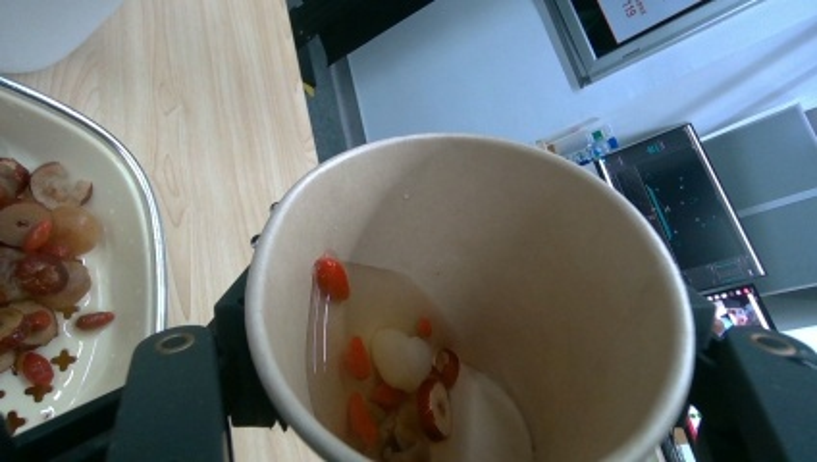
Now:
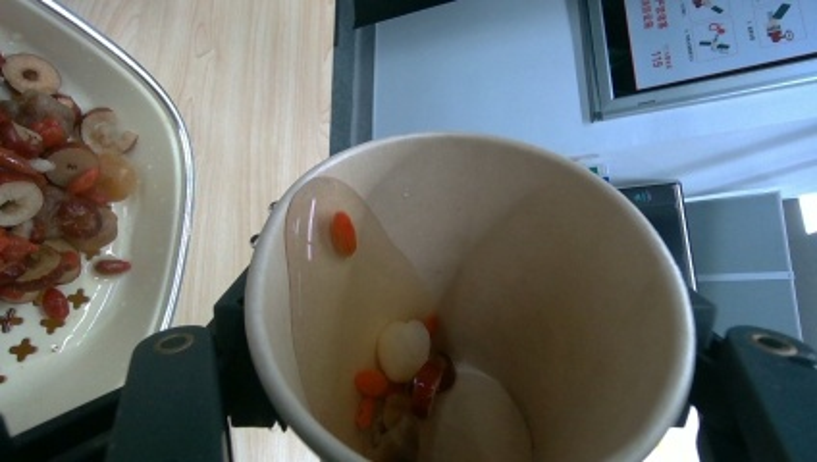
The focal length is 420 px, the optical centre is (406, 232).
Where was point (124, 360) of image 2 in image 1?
hidden
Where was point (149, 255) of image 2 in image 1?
[129, 299]
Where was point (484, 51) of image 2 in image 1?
[457, 50]
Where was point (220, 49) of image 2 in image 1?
[187, 102]
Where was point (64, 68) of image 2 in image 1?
[3, 132]
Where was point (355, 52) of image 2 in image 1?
[335, 88]
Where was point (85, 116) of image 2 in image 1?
[32, 174]
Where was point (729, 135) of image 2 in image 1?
[726, 61]
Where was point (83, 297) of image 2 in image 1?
[70, 357]
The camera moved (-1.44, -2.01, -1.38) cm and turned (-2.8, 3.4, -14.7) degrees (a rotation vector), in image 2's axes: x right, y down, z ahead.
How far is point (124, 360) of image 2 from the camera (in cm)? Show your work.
Match in image 1: hidden, so can't triangulate
Depth: about 14.8 cm
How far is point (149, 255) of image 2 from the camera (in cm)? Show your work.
Match in image 1: (129, 299)
Lens distortion: small
With the camera's turn undone = (129, 299) rotated by (2.8, -3.4, 14.7) degrees = (87, 202)
Parallax in x = 87 - 149 = -62 px
Pixels from centre = 87 - 406 = -319 px
Depth = (focal length * move right - pixels from centre * move ahead) / parallax = (420 * (-1.44) - (-319) * (-1.38)) / (-62) = (-604.8 - 440.22) / (-62) = -1045.02 / (-62) = 16.9 cm
